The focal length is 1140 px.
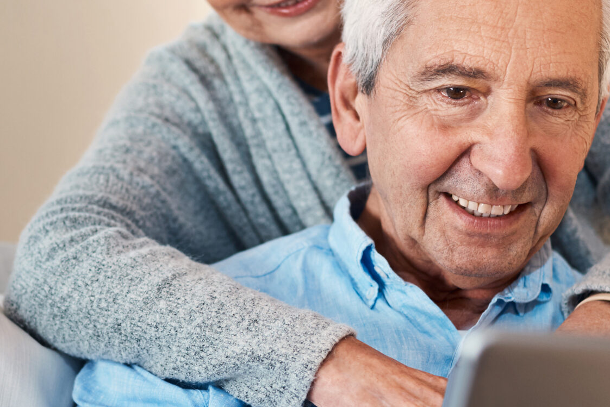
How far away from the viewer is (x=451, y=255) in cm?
115

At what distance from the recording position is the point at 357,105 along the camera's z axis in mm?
1227

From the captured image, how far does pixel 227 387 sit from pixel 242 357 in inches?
1.8

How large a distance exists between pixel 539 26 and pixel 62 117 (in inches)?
51.3

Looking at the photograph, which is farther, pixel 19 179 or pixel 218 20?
pixel 19 179

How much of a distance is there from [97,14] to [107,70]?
0.11 meters

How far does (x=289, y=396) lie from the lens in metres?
1.03

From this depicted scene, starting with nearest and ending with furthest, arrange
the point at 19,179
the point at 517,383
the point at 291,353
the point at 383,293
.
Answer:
1. the point at 517,383
2. the point at 291,353
3. the point at 383,293
4. the point at 19,179

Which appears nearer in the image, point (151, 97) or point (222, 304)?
point (222, 304)

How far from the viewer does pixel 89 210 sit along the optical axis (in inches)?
49.9

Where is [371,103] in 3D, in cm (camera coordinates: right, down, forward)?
(7, -10, 118)

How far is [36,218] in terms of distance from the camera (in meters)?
1.29

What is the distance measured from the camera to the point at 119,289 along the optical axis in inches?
45.3

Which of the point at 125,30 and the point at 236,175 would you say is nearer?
the point at 236,175

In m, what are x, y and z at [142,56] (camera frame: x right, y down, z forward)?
(-0.31, -0.29, 2.25)

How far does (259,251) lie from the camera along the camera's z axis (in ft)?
4.33

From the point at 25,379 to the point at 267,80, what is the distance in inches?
20.6

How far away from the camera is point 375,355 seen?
102cm

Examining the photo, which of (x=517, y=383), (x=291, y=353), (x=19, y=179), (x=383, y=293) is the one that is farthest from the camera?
(x=19, y=179)

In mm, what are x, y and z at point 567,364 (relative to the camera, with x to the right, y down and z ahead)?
(123, 76, 527)

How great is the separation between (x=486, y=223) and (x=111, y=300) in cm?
38

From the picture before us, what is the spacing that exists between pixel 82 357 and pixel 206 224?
29 centimetres

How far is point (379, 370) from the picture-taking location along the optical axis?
3.27 ft
